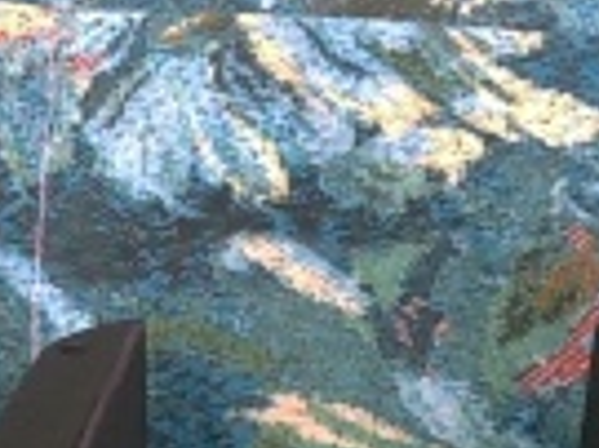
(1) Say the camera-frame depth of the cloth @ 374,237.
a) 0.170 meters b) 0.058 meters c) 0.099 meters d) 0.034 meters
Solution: c
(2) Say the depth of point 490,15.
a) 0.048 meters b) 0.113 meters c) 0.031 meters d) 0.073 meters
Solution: b
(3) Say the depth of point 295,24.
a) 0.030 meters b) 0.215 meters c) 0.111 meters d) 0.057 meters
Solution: c
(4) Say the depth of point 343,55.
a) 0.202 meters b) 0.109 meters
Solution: b
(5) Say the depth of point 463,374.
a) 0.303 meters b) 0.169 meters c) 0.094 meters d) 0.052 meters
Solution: c
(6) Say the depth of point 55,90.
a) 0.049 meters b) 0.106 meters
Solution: b
